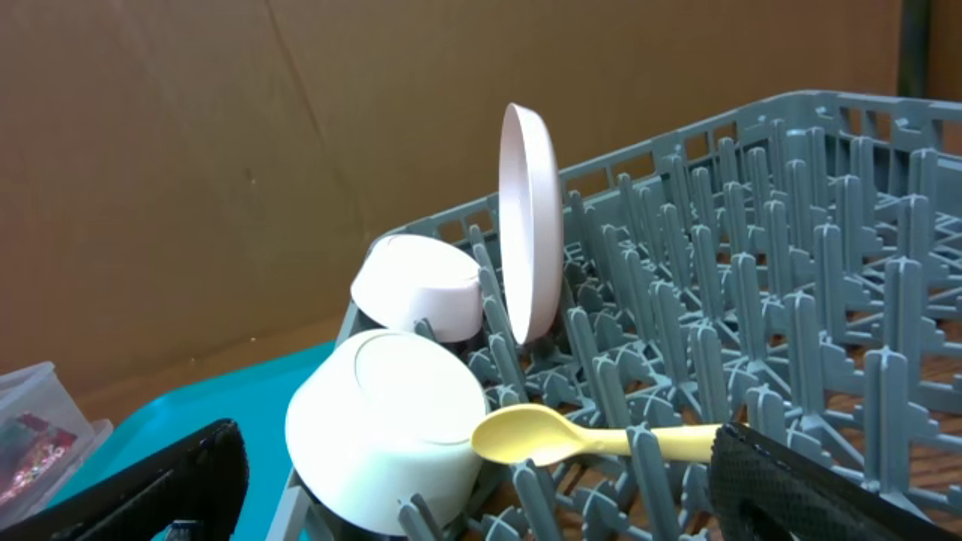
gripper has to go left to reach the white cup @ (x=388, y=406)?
yes
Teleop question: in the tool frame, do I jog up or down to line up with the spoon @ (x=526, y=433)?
Shift down.
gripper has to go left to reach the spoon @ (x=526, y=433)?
no
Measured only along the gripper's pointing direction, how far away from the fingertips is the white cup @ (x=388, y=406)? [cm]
About 12.4 centimetres, forward only.
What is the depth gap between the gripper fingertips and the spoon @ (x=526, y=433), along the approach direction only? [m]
About 0.122 metres along the axis.
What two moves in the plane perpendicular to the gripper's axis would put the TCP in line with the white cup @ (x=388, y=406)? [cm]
You'd move 4.6 centimetres left and 9.6 centimetres down.
